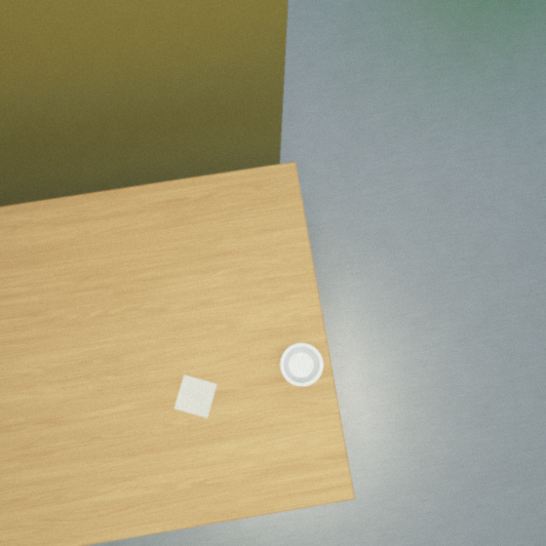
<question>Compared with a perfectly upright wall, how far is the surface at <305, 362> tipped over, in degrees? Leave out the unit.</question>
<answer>89</answer>
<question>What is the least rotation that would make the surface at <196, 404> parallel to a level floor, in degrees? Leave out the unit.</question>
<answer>0</answer>
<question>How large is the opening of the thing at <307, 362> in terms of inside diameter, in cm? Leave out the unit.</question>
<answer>5.4</answer>
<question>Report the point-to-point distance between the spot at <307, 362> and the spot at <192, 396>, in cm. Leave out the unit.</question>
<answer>18.1</answer>
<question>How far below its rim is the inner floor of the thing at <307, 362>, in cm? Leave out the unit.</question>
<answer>1.8</answer>
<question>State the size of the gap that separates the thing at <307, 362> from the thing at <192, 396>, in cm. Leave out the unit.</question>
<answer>10.0</answer>
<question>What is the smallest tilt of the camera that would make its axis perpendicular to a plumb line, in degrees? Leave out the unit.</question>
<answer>80</answer>
